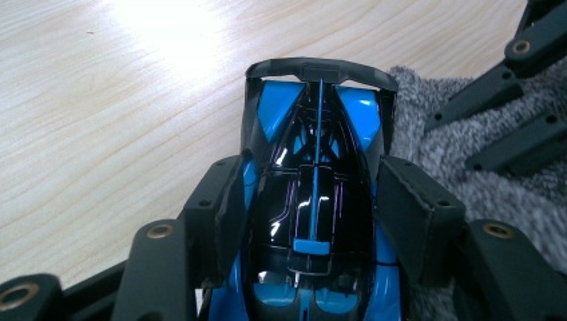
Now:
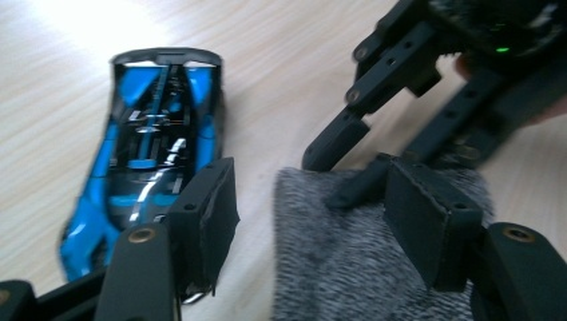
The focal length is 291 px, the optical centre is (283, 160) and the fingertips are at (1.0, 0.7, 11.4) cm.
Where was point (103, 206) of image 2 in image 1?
[245, 300]
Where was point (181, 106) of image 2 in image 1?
[341, 147]
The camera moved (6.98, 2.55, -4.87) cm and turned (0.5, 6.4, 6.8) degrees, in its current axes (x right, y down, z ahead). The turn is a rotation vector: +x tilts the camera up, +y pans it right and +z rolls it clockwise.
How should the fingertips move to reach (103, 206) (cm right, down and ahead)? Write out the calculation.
Match in image 1: (245, 300)
Lens distortion: small
Corrected for the turn = (245, 300) rotated by (-0.5, -6.4, -6.8) degrees = (229, 311)
Disparity in x = 229 - 103 = 126 px
Pixels from centre = 229 - 283 = -54 px
Depth = (focal length × move right - pixels from centre × move ahead) / disparity = (291 × 6.98 - (-54) × (-4.87)) / 126 = (2031.18 - 262.98) / 126 = 1768.2 / 126 = 14.0 cm
Right of the camera = (x - centre x) × depth / focal length = (103 - 283) × 14.0 / 291 = -8.7 cm
Down from the camera = (y - centre y) × depth / focal length = (206 - 160) × 14.0 / 291 = 2.2 cm
From the fingertips = (right, down, depth) - fingertips = (-8.7, 2.2, 14.0) - (1.0, 0.7, 11.4) = (-9.7, 1.5, 2.6) cm
If I closed now, would that point be between the fingertips? no
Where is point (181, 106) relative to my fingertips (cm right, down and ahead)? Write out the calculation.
Match in image 1: (341, 147)
Lens distortion: small
Corrected for the turn = (341, 147) rotated by (-0.5, -6.4, -6.8) degrees = (306, 145)
Disparity in x = 306 - 181 = 125 px
Pixels from centre = 306 - 283 = 23 px
Depth = (focal length × move right - pixels from centre × move ahead) / disparity = (291 × 6.98 - 23 × (-4.87)) / 125 = (2031.18 - (-112.01)) / 125 = 2143.19 / 125 = 17.1 cm
Right of the camera = (x - centre x) × depth / focal length = (181 - 283) × 17.1 / 291 = -6.0 cm
Down from the camera = (y - centre y) × depth / focal length = (106 - 160) × 17.1 / 291 = -3.2 cm
From the fingertips = (right, down, depth) - fingertips = (-6.0, -3.2, 17.1) - (1.0, 0.7, 11.4) = (-7.0, -3.9, 5.7) cm
If I closed now, would that point be between the fingertips? no
